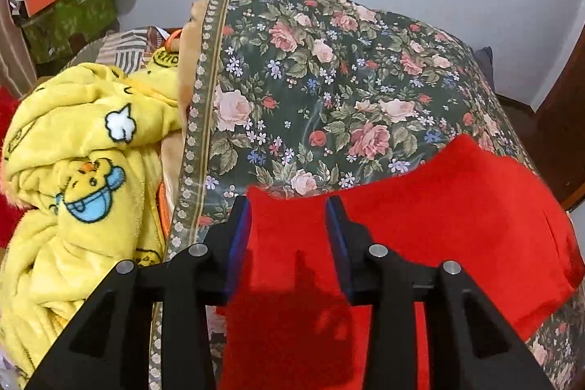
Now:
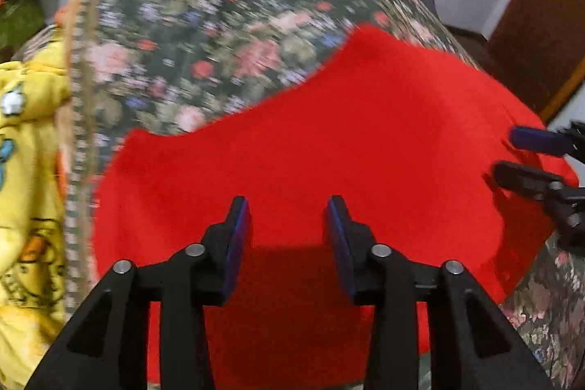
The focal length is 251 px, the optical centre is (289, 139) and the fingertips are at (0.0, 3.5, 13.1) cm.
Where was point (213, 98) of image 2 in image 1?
[326, 168]
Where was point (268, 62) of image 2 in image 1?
[378, 146]
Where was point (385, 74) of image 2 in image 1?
[473, 182]
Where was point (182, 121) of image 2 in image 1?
[296, 183]
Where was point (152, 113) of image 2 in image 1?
[268, 170]
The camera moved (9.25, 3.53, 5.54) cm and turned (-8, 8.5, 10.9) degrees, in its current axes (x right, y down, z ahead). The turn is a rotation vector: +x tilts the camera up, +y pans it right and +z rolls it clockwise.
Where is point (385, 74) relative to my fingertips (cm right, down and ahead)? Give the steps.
Same point in image 1: (473, 182)
Lens distortion: too large to triangulate
Depth: about 19.2 cm
Right of the camera: about 8.0 cm
Down from the camera: about -5.4 cm
From the fingertips = (right, down, depth) - fingertips = (8.0, -5.4, 19.2) - (0.0, 3.5, 13.1) = (8.0, -8.9, 6.1) cm
Between the fingers? no
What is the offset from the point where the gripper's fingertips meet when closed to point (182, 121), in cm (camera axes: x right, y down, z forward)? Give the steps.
Same point in image 1: (296, 183)
Lens distortion: too large to triangulate
Depth: about 27.7 cm
Right of the camera: about -12.6 cm
Down from the camera: about -2.1 cm
From the fingertips = (right, down, depth) - fingertips = (-12.6, -2.1, 27.7) - (0.0, 3.5, 13.1) = (-12.6, -5.6, 14.6) cm
Between the fingers? no
